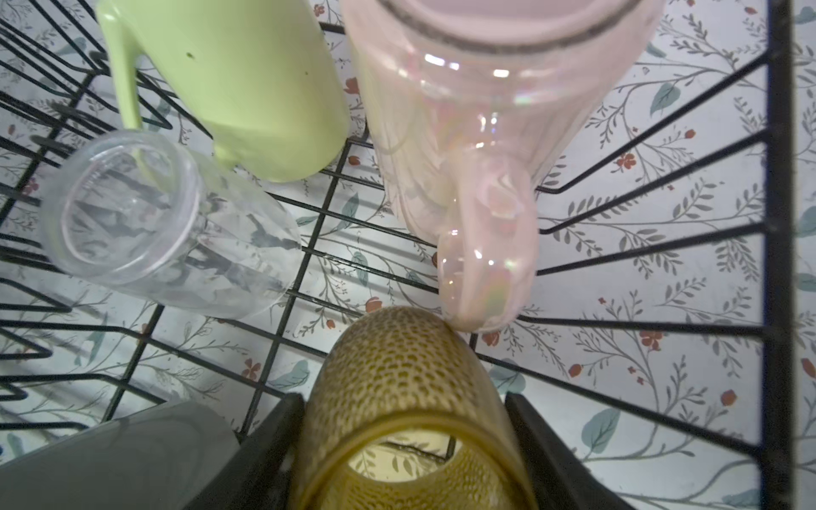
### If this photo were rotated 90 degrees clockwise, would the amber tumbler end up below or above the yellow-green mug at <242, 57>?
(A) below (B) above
(A)

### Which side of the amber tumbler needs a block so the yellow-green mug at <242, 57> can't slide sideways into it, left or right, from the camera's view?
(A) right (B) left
(B)

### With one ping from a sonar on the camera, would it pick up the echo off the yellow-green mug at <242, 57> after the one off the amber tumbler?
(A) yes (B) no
(A)

